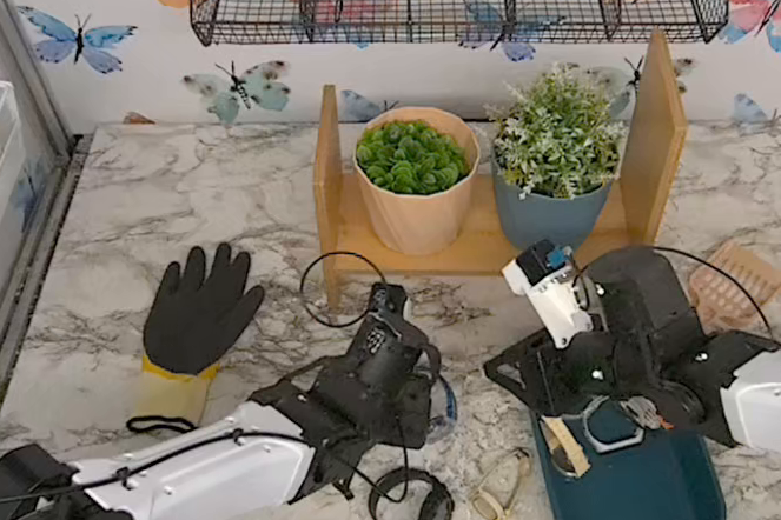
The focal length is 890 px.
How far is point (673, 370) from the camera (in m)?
0.67
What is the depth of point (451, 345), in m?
1.02
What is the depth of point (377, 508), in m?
0.90
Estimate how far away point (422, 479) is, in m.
0.91
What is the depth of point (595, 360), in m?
0.76
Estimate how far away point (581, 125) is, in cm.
90.7
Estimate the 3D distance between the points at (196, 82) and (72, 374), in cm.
42.7
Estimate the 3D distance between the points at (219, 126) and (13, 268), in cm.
32.8
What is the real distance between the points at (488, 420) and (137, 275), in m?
0.47
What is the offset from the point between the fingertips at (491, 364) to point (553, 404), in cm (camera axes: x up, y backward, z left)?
-1.9, 9.9, -4.7
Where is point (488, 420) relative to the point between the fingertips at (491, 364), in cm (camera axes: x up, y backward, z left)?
-7.7, -10.1, -0.2
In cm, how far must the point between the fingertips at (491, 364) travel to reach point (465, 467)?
13.5
